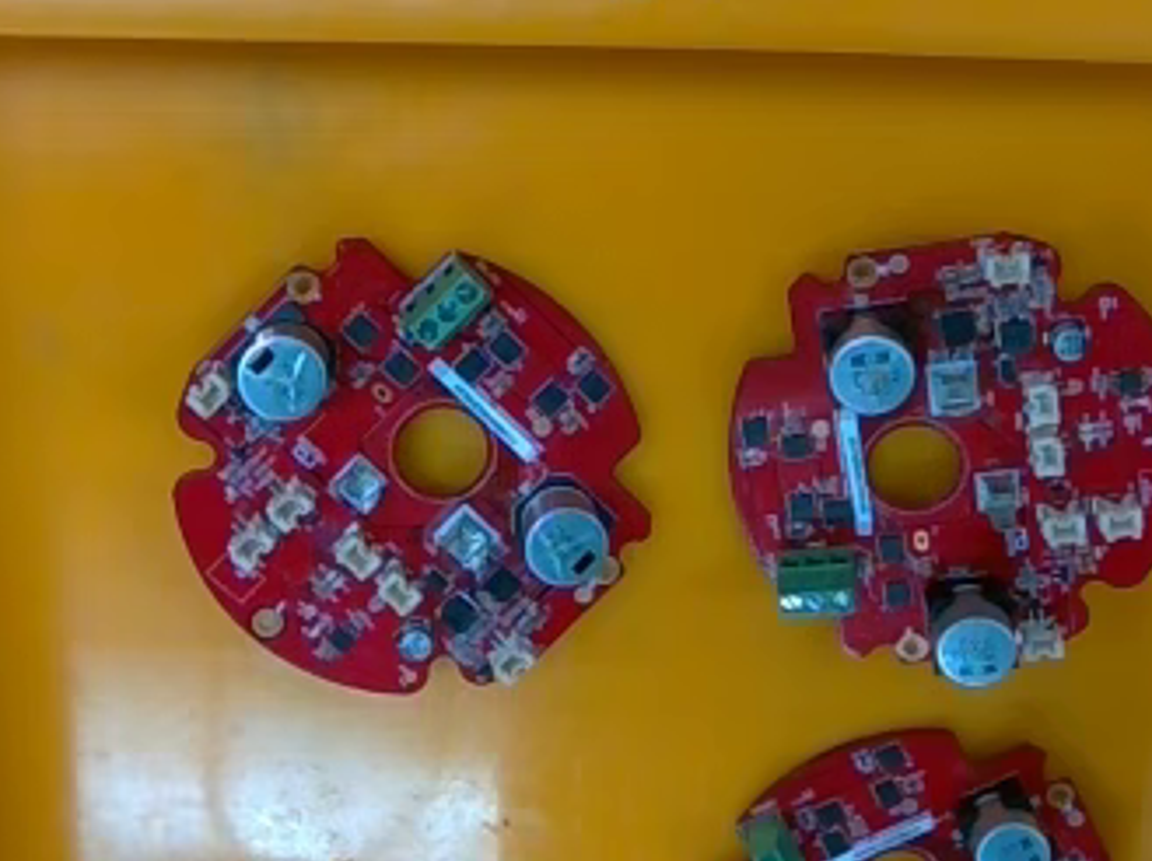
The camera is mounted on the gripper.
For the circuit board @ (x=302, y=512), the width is 9 centimetres.
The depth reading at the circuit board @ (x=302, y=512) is 27 centimetres.
